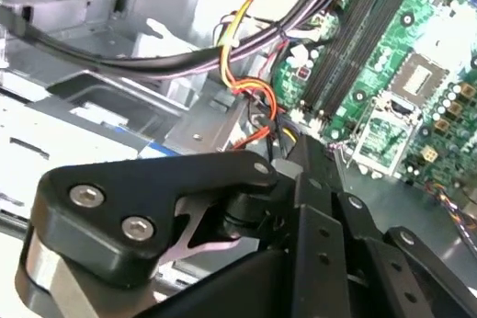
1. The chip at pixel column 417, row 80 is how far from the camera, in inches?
12.9 inches, roughly.
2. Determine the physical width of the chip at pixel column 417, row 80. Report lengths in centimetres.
I'd say 3.9 centimetres.
